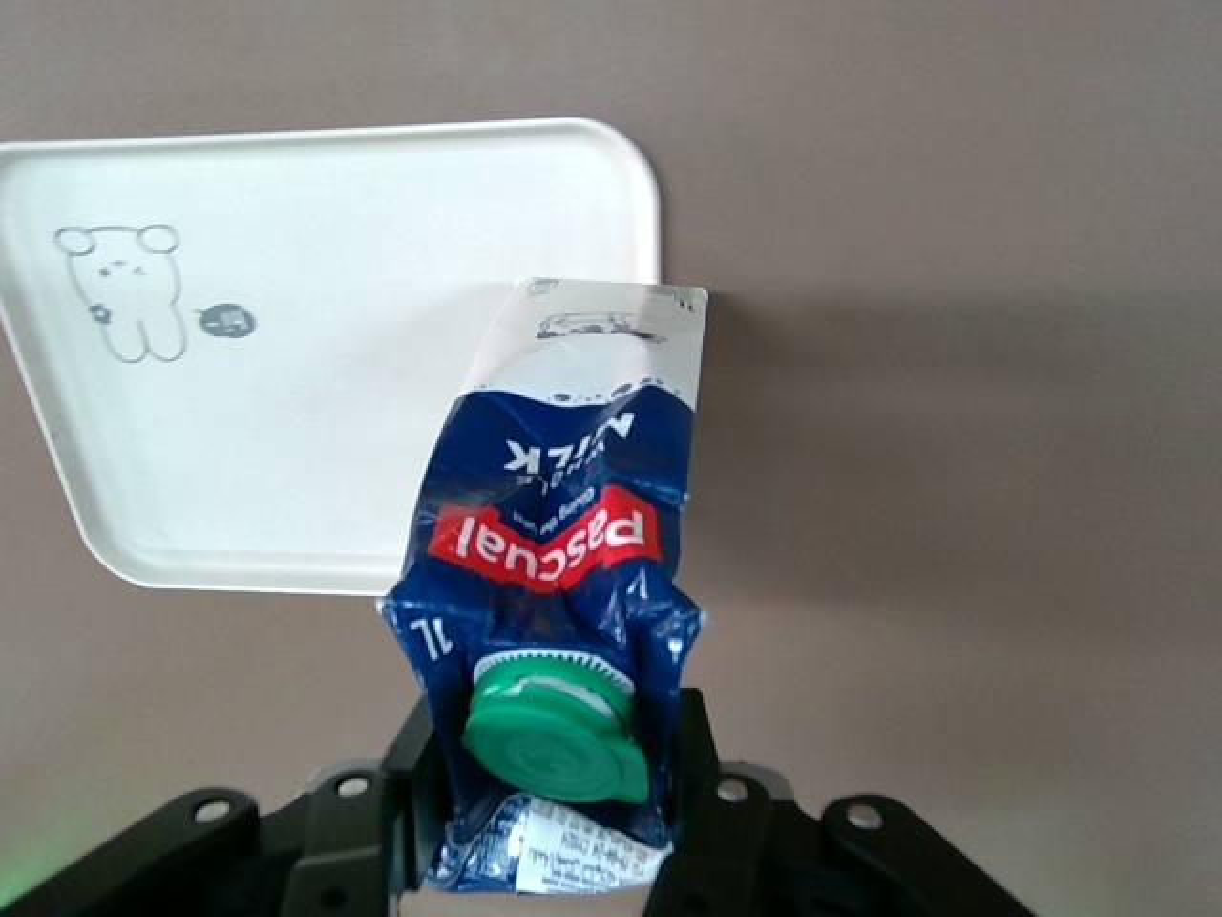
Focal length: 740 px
<question>Swinging the camera to the left, is the cream tray at pixel (327, 423) lost from view later or earlier than the middle of the current shot?</question>
<answer>Later</answer>
<question>Where, right or left, would the cream tray at pixel (327, 423) be in a top-bottom flipped copy of the picture?</question>
<answer>Left</answer>
